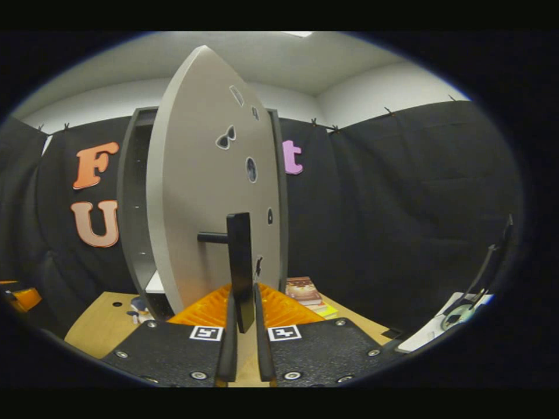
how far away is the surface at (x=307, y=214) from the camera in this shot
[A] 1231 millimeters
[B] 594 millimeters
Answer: [A] 1231 millimeters
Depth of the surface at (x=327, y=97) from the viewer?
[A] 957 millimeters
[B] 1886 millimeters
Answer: [B] 1886 millimeters
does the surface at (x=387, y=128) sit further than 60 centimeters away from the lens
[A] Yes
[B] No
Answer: [A] Yes
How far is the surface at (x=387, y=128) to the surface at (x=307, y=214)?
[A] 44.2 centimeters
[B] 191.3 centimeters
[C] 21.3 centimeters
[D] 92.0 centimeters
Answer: [D] 92.0 centimeters
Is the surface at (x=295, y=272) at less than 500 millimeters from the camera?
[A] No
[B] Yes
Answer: [A] No
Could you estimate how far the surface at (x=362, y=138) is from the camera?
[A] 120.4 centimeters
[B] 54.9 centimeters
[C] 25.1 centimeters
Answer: [A] 120.4 centimeters
